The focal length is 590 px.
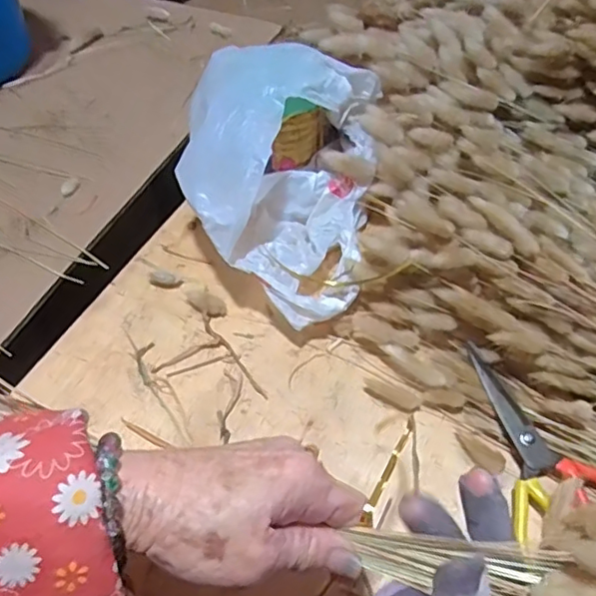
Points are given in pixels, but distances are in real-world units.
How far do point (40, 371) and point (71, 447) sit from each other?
0.27m

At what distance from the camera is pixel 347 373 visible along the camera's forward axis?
480 mm

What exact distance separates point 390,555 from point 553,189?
1.169 ft

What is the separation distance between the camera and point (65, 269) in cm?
51.9

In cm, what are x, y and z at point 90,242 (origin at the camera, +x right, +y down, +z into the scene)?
(-18.9, -5.1, 53.9)

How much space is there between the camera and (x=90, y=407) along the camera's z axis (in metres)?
0.47

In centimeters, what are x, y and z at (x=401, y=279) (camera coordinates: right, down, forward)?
(8.7, -1.6, 49.5)

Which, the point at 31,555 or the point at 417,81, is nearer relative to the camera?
the point at 31,555

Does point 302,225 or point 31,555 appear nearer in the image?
point 31,555

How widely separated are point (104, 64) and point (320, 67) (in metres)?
0.33

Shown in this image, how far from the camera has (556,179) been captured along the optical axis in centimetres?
50.6

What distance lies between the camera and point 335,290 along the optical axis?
1.651 ft

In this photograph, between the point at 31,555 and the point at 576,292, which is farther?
the point at 576,292

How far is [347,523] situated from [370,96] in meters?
0.46

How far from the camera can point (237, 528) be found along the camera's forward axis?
25.0cm

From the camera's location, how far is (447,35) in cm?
62.9

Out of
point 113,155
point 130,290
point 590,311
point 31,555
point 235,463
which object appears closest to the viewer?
point 31,555

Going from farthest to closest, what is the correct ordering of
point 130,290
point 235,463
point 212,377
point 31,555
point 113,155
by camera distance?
point 113,155
point 130,290
point 212,377
point 235,463
point 31,555

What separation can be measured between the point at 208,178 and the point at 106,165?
0.17 m

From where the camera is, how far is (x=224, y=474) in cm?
25.9

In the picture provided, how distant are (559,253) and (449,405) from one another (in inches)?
5.60

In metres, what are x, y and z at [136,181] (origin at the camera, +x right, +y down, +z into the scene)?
(-0.159, -0.115, 0.583)

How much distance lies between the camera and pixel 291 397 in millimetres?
469
